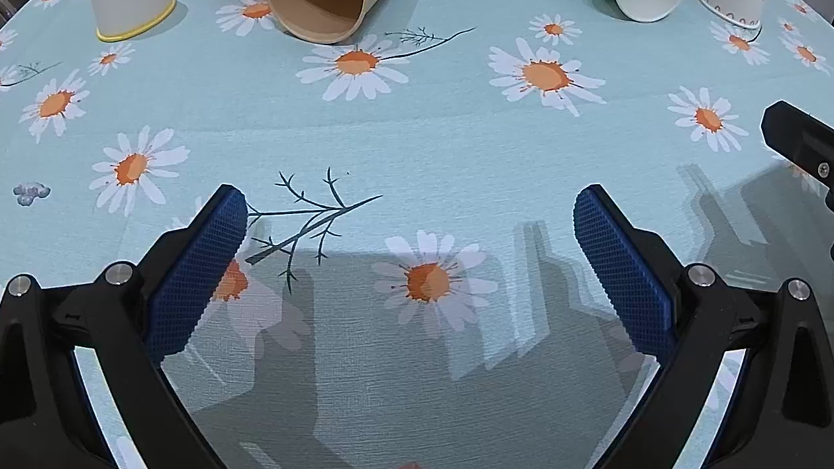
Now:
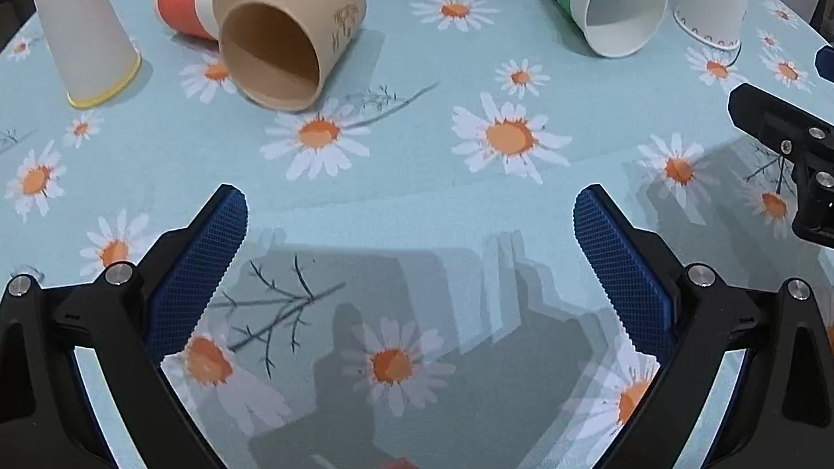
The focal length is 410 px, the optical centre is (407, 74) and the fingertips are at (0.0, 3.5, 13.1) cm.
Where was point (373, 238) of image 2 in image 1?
[411, 154]
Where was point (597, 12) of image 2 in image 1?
out of view
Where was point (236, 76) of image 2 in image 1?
[275, 11]
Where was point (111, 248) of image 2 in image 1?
[128, 161]
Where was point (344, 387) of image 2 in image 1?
[374, 304]
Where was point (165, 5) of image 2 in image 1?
out of view
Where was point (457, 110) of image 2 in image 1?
[494, 51]
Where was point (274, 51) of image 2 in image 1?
out of view
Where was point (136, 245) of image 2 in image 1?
[157, 157]
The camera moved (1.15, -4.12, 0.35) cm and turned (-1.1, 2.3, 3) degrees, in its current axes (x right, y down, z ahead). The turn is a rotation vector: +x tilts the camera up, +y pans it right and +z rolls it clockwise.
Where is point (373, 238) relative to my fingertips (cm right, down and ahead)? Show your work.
Match in image 1: (411, 154)
Lens distortion: too large to triangulate
Depth ≈ 16.9 cm
Right of the camera ≈ -1.5 cm
Down from the camera ≈ 7.2 cm
Offset = (right, down, depth) - fingertips = (-1.5, 7.2, 16.9) - (0.0, 3.5, 13.1) = (-1.5, 3.7, 3.8) cm
Is that point where the fingertips would close? no
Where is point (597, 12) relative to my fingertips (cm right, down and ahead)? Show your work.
Match in image 1: out of view, so can't triangulate
Depth ≈ 30.1 cm
Right of the camera ≈ 15.3 cm
Down from the camera ≈ -5.0 cm
Offset = (right, down, depth) - fingertips = (15.3, -5.0, 30.1) - (0.0, 3.5, 13.1) = (15.3, -8.5, 17.0) cm
Is that point where the fingertips would close? no
